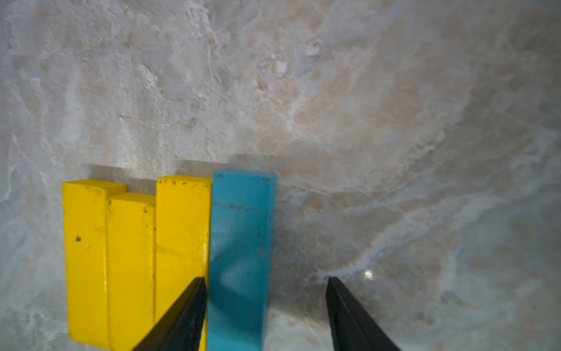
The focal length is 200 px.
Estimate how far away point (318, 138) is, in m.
0.10
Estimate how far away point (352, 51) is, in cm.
9.0
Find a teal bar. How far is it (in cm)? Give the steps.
Location: (240, 242)
Edge pixels: (209, 260), (270, 262)
Size in pixels = sqrt((270 - 209)**2 + (262 - 260)**2) = 61 px
True size ~ 3.0 cm
Distance from the camera = focal length * true size / size in pixels = 200 * 3.0 / 61 = 9.8 cm
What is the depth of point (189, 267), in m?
0.10
